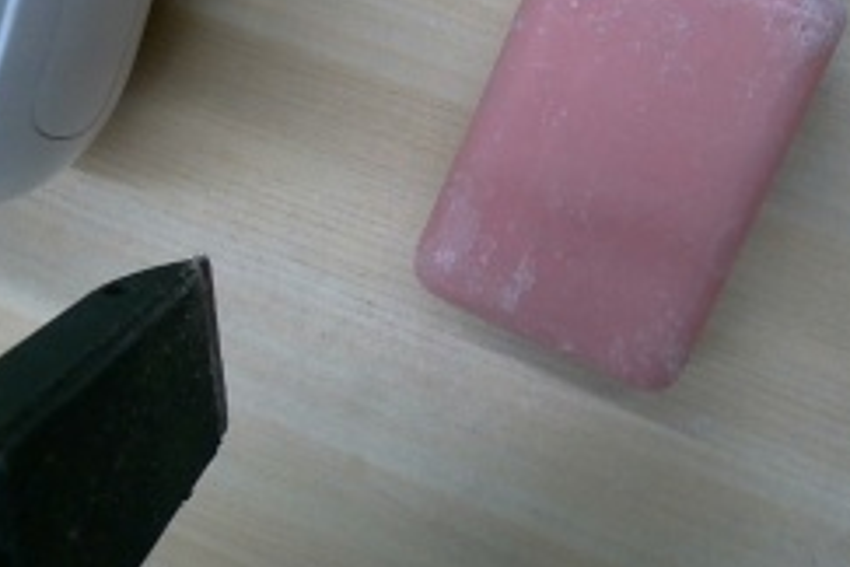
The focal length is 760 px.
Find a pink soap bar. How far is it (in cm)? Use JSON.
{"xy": [669, 43], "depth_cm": 12.7}
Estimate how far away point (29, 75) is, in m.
0.122
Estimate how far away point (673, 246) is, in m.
0.129
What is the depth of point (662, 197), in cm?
12.8
